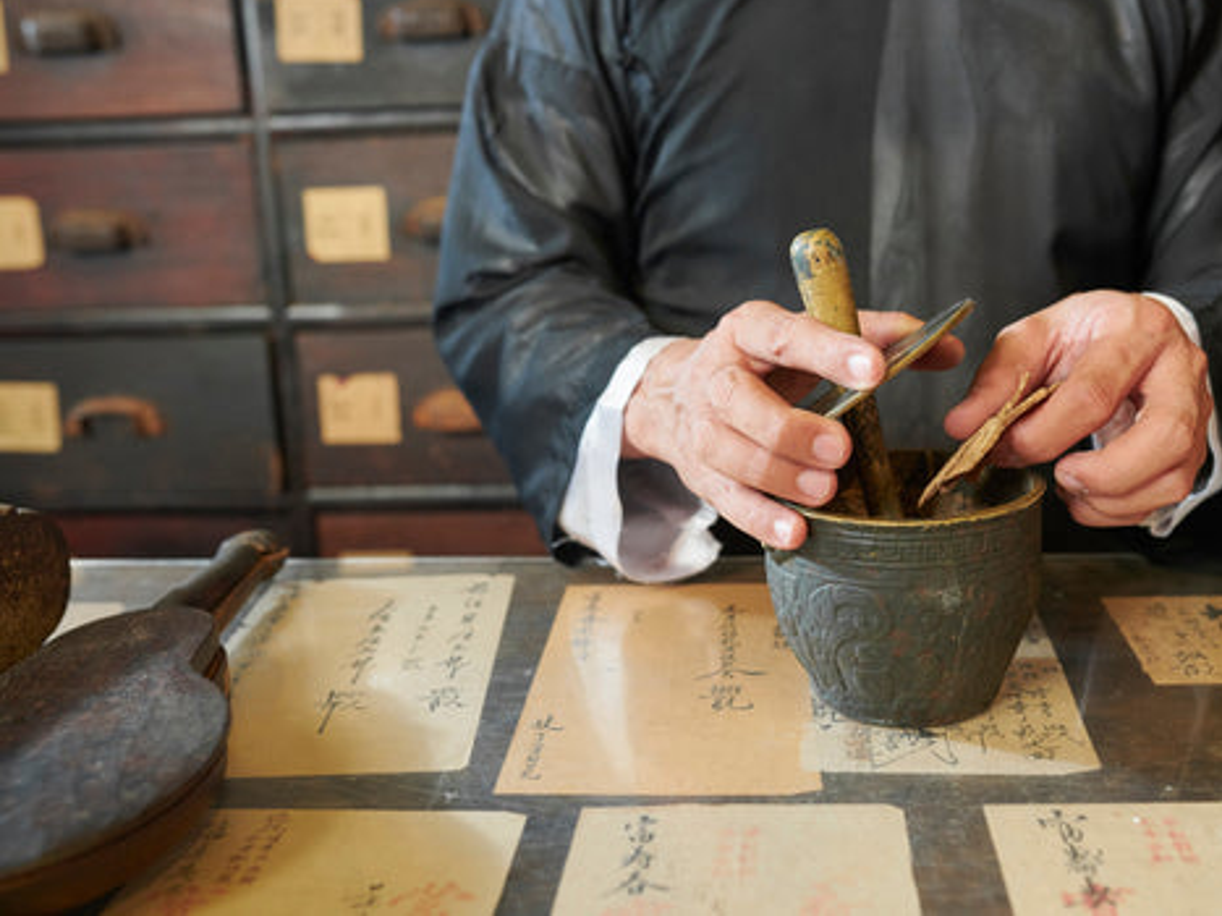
Compute the depth of the pestle in camera coordinates. Reply in plain English.
The distance between the lens and the pestle is 80.6 centimeters.

I'd like the distance from the camera to the beige paper located at [663, 697]. Reply in plain English.
The beige paper located at [663, 697] has a depth from the camera of 84.2 centimeters.

From the camera, how far is point [634, 92]? Reply in plain English.
From where the picture was taken, point [634, 92] is about 114.9 centimeters away.

Is point [660, 158] less than 160 centimeters out from the lens?
Yes.

From where this photo was taken, how far away is point [315, 692]? Reply in plain English.
Looking through the camera, point [315, 692] is about 85.9 centimeters away.

How far away does point [637, 548] sit from the point where this was shot? Reply in plain English.
In this image, the depth of point [637, 548] is roughly 97.8 centimeters.

Tell me how far it is between point [634, 92] and the pestle located at [843, 317]. Reply in plain English.
The Euclidean distance from point [634, 92] to the pestle located at [843, 317] measures 39.9 centimeters.

